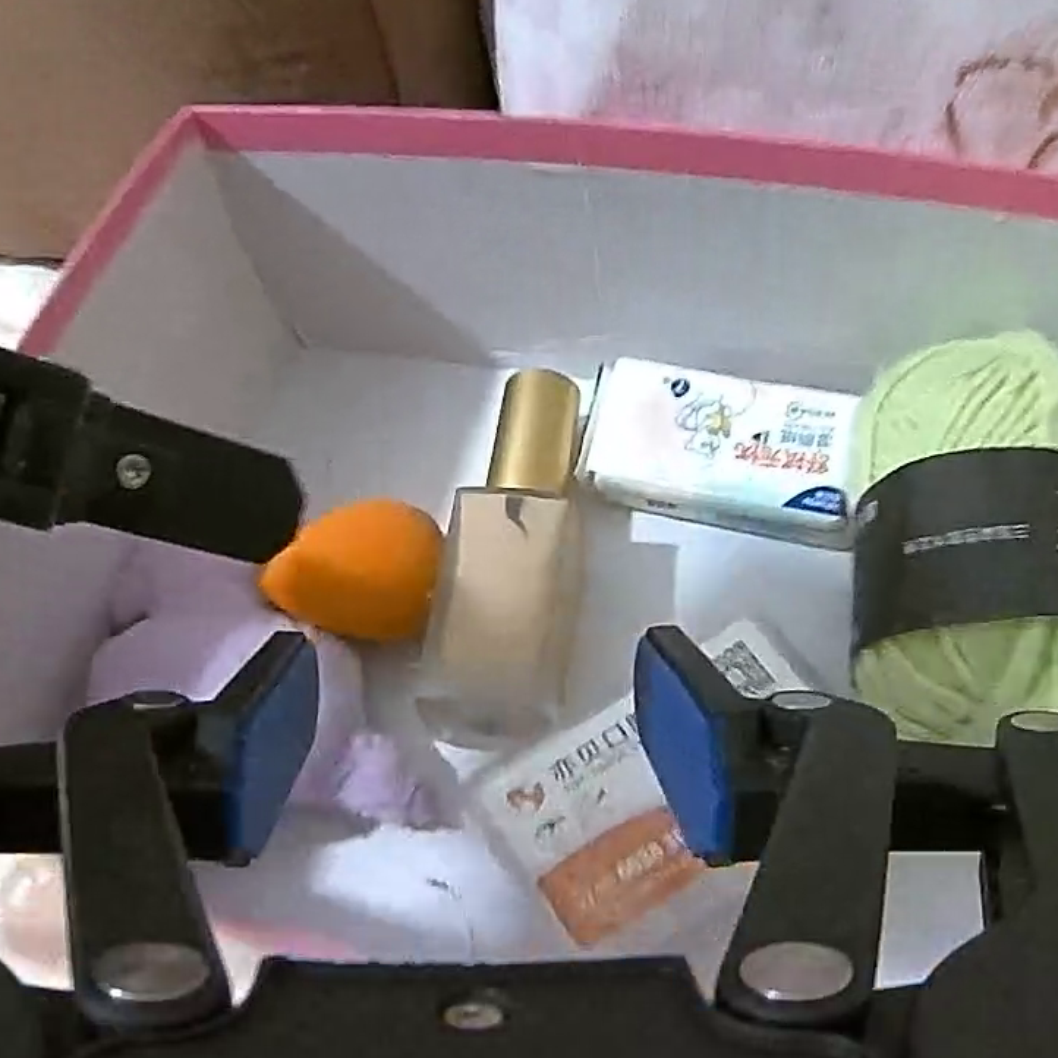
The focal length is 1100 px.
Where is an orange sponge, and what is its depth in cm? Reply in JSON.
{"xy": [358, 550], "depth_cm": 29.1}
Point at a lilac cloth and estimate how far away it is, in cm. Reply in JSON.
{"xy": [191, 652], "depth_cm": 28.1}
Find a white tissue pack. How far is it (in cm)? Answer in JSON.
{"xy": [727, 462], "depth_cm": 30.2}
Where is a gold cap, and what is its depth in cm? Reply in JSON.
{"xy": [535, 434], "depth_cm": 31.5}
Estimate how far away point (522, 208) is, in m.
0.30
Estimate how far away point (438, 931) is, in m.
0.26
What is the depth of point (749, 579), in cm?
29.6
